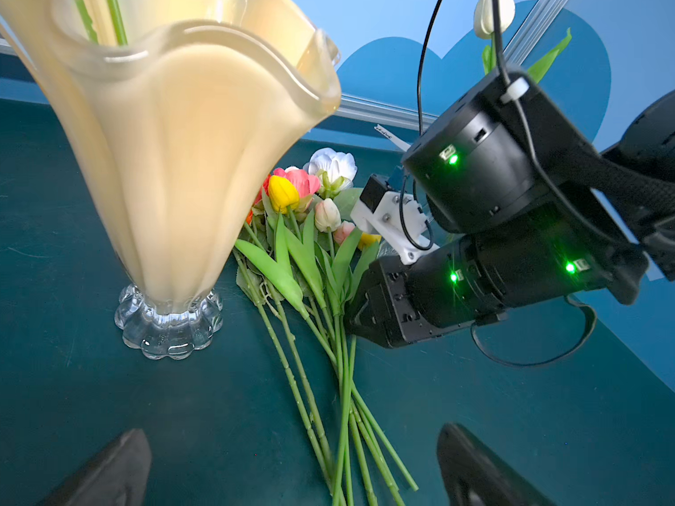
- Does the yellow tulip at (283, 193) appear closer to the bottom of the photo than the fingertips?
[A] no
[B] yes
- A
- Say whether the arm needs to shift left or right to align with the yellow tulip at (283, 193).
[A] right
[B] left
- B
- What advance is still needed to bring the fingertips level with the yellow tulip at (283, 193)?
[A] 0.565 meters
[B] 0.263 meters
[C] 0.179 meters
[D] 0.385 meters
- B
